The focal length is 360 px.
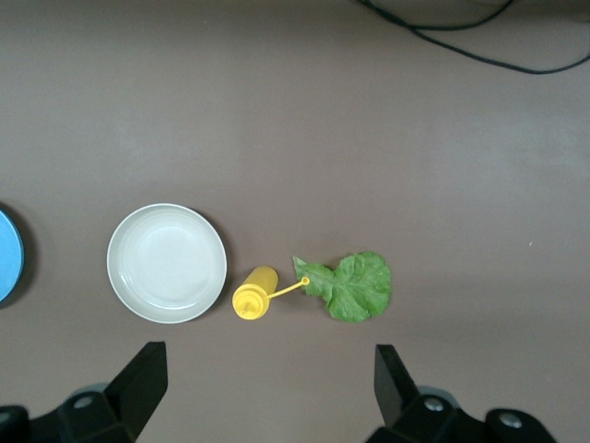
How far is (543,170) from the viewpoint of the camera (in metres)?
0.574

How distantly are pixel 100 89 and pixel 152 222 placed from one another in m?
0.236

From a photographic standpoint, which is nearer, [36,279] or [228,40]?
[228,40]

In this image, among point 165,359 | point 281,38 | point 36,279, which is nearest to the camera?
point 165,359

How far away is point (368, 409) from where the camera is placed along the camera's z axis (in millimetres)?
613

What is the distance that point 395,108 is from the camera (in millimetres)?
573

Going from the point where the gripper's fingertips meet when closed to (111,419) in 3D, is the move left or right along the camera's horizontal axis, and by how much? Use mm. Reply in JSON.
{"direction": "left", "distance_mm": 42}

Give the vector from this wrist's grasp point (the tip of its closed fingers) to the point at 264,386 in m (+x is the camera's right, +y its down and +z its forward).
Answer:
(-0.047, 0.222, 0.451)

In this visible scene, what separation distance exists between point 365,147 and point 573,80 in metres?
0.345

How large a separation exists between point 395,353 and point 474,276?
52.3 cm

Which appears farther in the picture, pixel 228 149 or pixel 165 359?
pixel 228 149

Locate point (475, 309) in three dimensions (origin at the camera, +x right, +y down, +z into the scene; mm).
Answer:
(298, 145, 595)

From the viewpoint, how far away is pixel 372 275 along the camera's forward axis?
22.96 inches

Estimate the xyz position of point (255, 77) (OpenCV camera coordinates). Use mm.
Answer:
(-67, -236, 574)

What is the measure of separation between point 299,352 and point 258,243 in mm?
199

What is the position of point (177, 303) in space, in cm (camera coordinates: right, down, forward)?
(-20.2, 13.5, 59.9)

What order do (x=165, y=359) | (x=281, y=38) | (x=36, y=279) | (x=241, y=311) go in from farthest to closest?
1. (x=36, y=279)
2. (x=281, y=38)
3. (x=241, y=311)
4. (x=165, y=359)

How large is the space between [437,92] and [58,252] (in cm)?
68.7

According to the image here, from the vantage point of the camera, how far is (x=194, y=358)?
2.015ft

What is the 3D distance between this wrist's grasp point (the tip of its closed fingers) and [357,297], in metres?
0.435

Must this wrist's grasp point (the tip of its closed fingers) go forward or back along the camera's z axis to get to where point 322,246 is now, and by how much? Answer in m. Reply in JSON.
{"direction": "forward", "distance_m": 0.430}

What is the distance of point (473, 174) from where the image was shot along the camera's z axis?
1.895 ft

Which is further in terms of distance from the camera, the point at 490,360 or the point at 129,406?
the point at 490,360

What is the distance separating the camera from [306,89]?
0.574 m

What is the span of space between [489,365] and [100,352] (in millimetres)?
671

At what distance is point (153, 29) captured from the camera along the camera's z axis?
22.51 inches

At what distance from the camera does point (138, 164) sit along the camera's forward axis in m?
0.591
